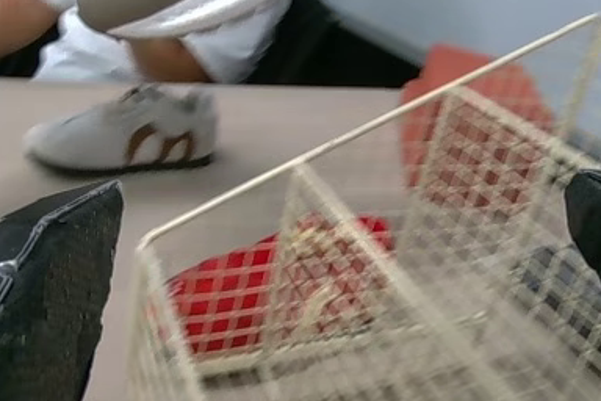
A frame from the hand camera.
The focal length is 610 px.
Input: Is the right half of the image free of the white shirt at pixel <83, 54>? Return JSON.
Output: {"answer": "yes"}
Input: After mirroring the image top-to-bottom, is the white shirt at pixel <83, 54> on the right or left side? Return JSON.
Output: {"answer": "left"}
